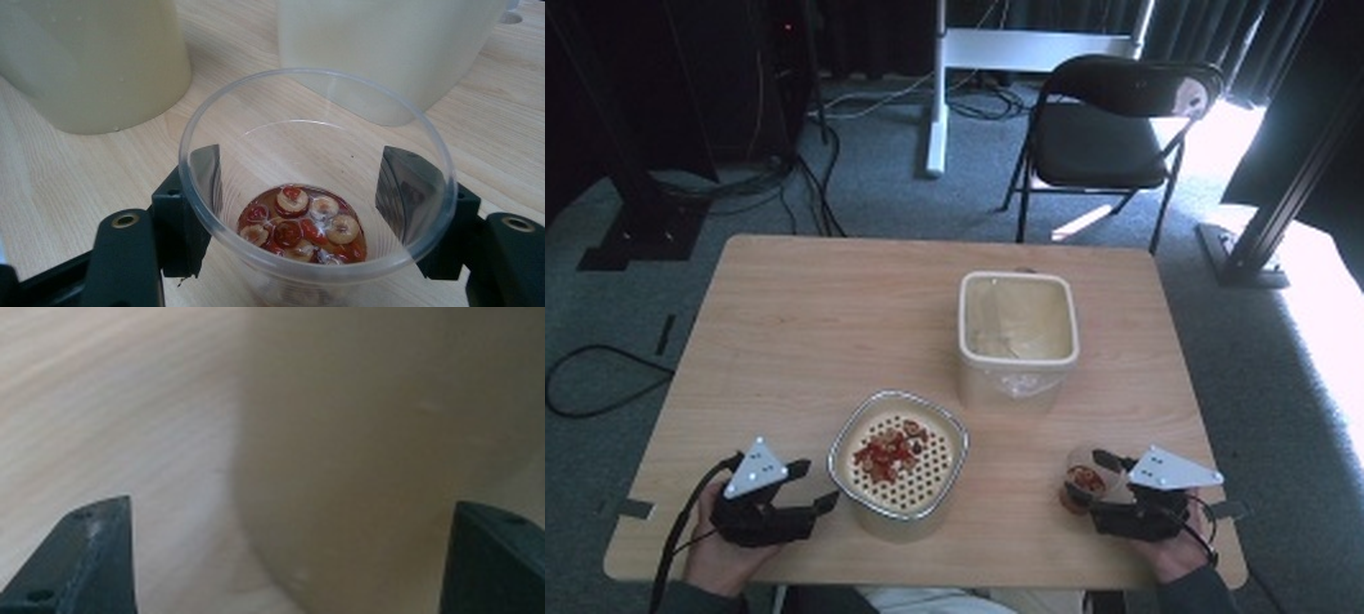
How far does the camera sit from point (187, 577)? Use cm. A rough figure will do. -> 18 cm
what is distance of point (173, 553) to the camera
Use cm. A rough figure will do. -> 18 cm
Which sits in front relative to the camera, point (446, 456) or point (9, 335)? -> point (446, 456)
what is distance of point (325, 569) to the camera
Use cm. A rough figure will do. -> 16 cm
